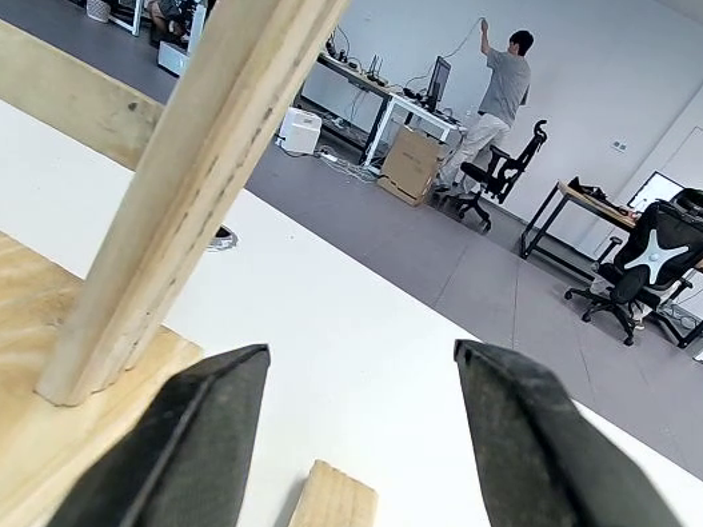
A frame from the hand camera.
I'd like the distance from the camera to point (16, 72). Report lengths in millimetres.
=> 146
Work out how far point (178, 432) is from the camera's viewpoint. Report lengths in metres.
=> 0.062
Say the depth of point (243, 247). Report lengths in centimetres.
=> 35.2
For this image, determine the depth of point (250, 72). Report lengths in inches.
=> 4.6
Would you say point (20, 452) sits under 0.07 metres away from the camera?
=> no
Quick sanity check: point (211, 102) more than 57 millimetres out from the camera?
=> yes
